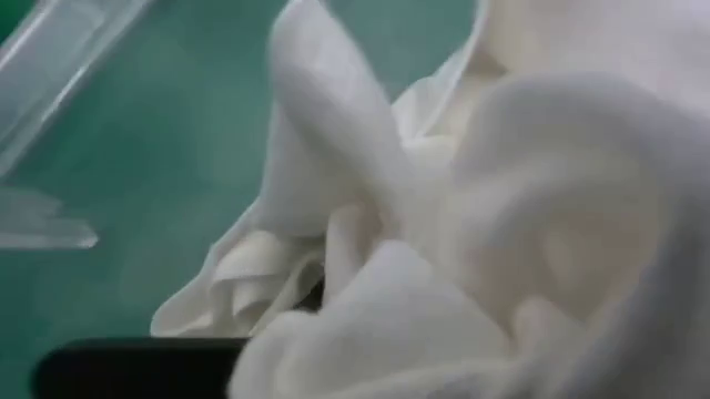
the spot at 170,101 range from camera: 20.4 cm
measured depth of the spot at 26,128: 21.4 cm
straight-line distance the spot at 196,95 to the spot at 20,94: 11.5 cm
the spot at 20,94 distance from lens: 21.6 cm
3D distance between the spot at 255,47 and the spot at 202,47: 3.2 cm
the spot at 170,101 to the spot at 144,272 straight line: 9.7 cm
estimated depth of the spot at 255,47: 19.9 cm
